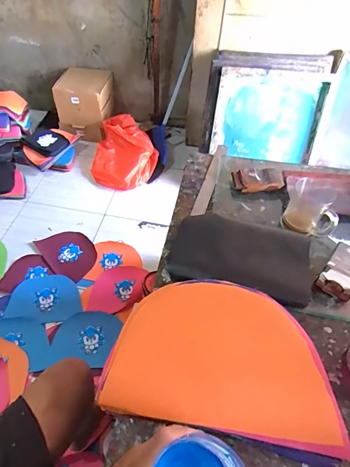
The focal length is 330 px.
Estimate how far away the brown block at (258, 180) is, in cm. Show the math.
Endpoints: (232, 182), (283, 178)
True size ≈ 11.0 cm
Size in the image = √((283 − 232)² + (182 − 178)²) = 51 px
Distance from the camera = focal length × true size / size in the image = 330 × 11.0 / 51 = 71.2 cm
